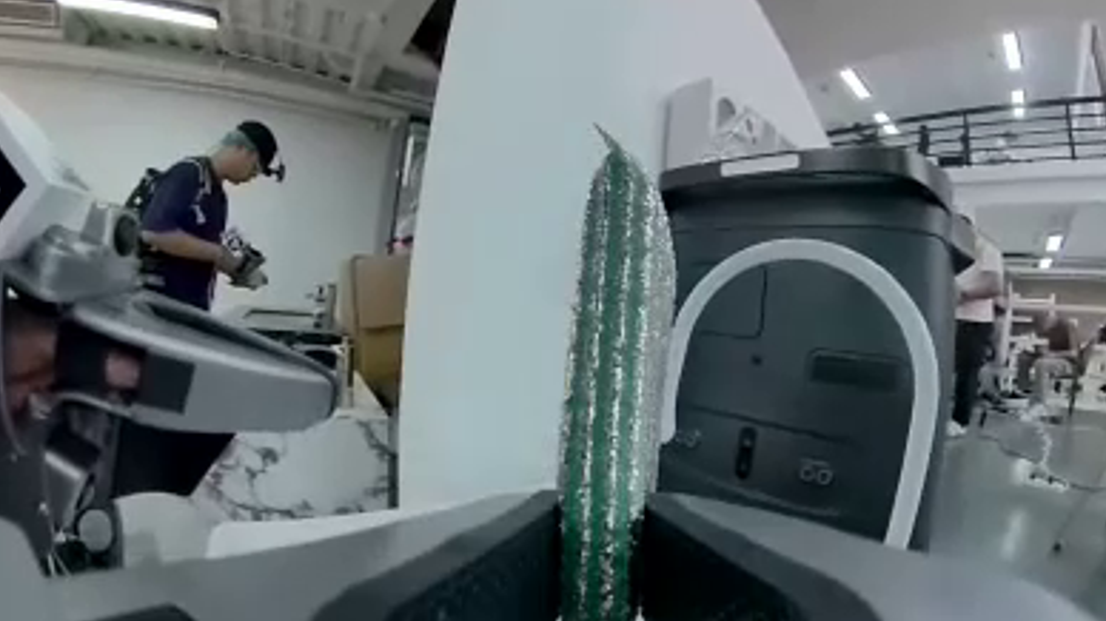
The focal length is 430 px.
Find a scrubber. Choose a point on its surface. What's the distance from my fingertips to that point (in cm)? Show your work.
Where the fingertips would meet: at (585, 488), depth ≈ 10.7 cm
Scrubber: at (619, 385), depth ≈ 10.1 cm
Ahead = object depth - fingertip depth = 10.1 - 10.7 = -0.6 cm
Right of the fingertips ≈ 0.9 cm
Down from the fingertips ≈ -2.9 cm
Distance = √(ahead² + right² + down²) = √((-0.6)² + 0.9² + (-2.9)²) = 3.1 cm
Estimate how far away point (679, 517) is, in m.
0.091
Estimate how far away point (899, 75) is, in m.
4.331
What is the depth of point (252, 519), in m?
0.600
